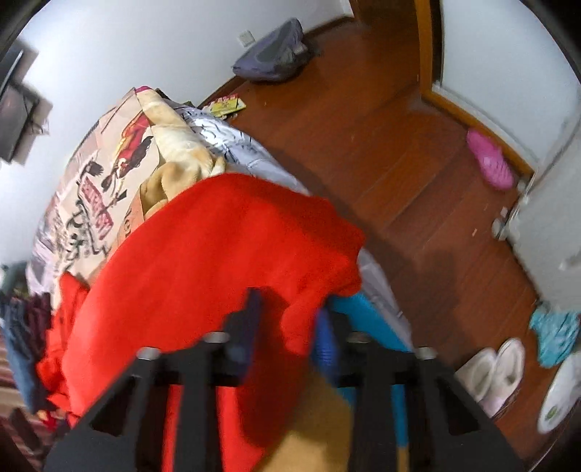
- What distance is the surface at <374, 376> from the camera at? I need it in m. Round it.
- The surface at <374, 376> sits about 0.06 meters away.
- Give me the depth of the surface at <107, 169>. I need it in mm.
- Roughly 346 millimeters from the viewpoint.
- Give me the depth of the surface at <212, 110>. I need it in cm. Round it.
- 106 centimeters or so.
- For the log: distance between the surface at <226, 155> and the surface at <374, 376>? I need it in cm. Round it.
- I'd say 39 centimeters.
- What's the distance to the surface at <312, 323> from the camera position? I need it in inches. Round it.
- 4 inches from the camera.
